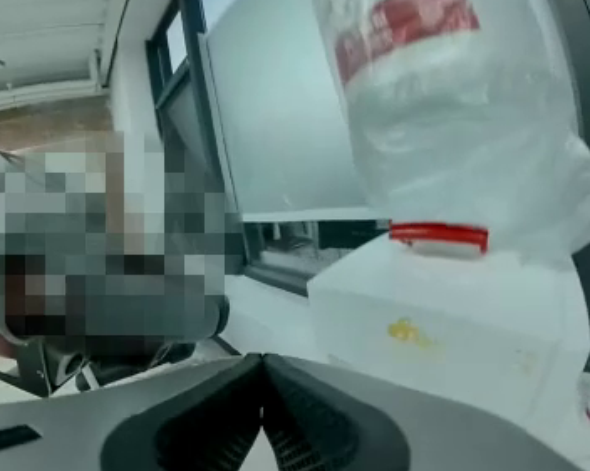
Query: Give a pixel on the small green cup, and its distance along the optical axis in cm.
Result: I can't tell, because I don't see any small green cup.
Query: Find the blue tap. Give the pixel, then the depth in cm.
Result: I don't see any blue tap in this image.
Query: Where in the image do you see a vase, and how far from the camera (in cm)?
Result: I can't answer that: there isn't a vase in the photo.
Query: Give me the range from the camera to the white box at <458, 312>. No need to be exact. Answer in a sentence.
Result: The estimated depth of the white box at <458, 312> from the camera is 20 centimeters.
